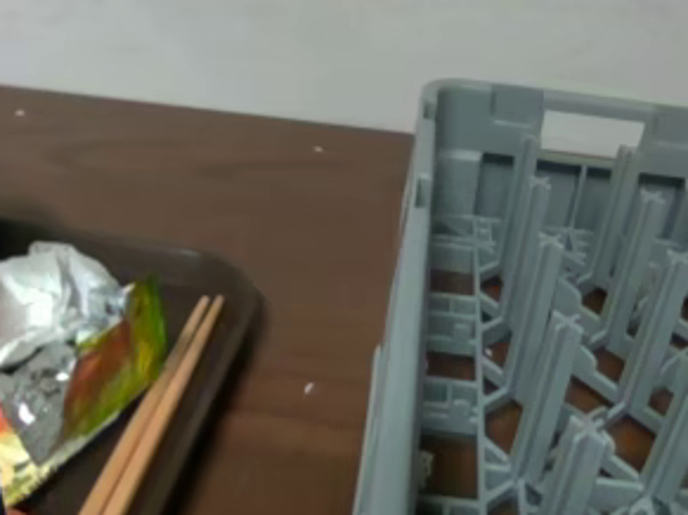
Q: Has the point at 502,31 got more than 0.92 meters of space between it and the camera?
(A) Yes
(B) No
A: B
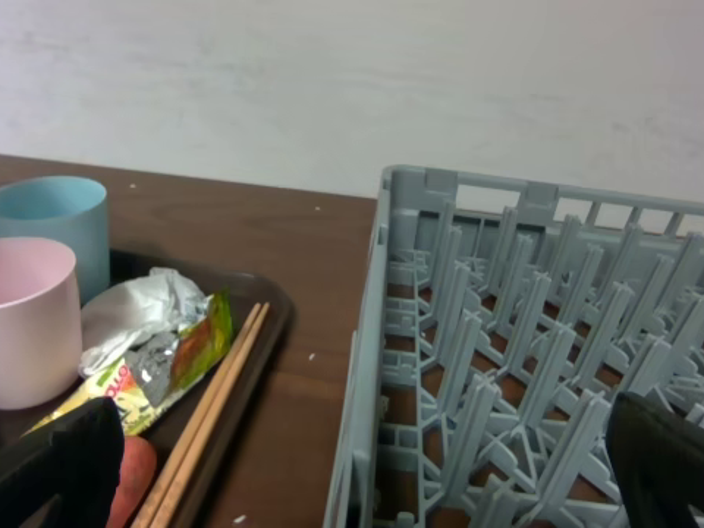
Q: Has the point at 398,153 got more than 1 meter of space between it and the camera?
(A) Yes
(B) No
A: B
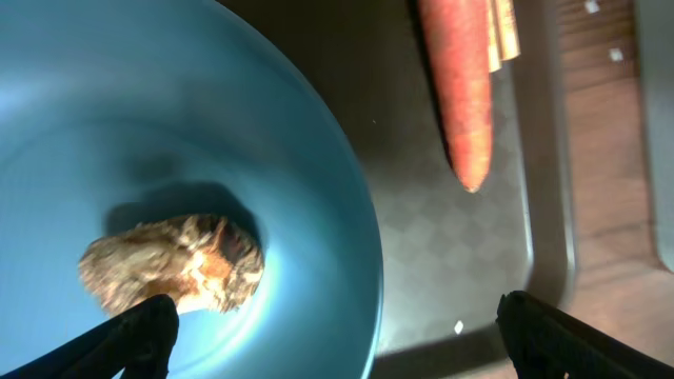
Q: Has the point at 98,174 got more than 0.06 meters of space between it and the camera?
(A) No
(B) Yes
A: B
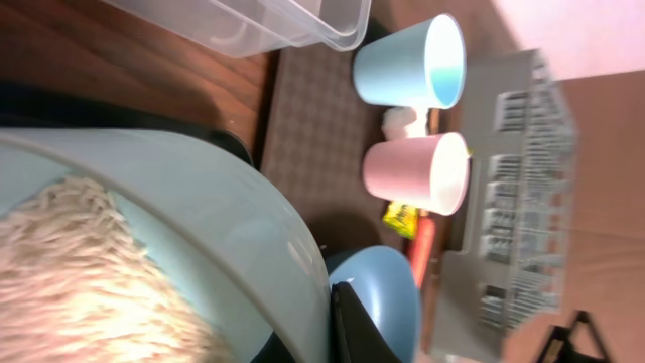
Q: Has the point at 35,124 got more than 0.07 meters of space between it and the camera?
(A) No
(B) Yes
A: B
